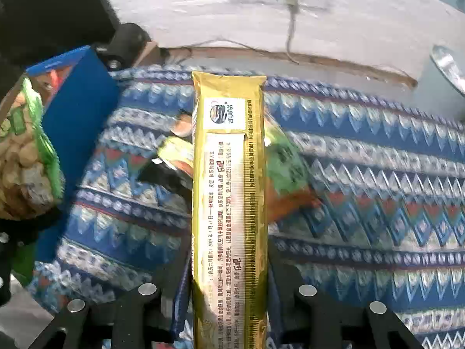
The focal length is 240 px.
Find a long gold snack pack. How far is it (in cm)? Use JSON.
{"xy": [229, 230], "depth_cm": 9.5}
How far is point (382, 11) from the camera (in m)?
0.486
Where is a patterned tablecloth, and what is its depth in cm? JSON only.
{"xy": [373, 175], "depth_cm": 25.7}
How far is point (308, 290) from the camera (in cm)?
7.5
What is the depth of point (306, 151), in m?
0.280
